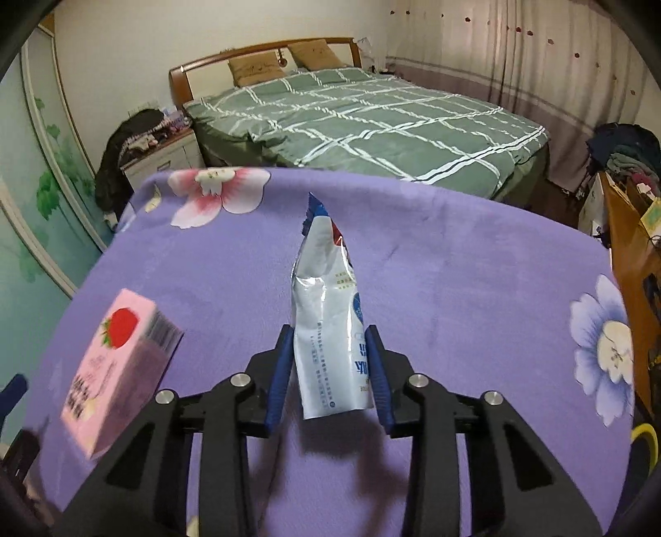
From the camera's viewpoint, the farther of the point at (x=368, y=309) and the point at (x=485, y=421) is the point at (x=368, y=309).
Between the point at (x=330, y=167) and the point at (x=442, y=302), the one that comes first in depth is the point at (x=442, y=302).
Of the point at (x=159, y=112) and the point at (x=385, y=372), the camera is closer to the point at (x=385, y=372).
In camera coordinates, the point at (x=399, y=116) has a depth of 974 mm.
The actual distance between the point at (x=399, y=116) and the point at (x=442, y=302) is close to 1111 mm.
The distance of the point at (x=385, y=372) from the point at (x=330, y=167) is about 677 mm.
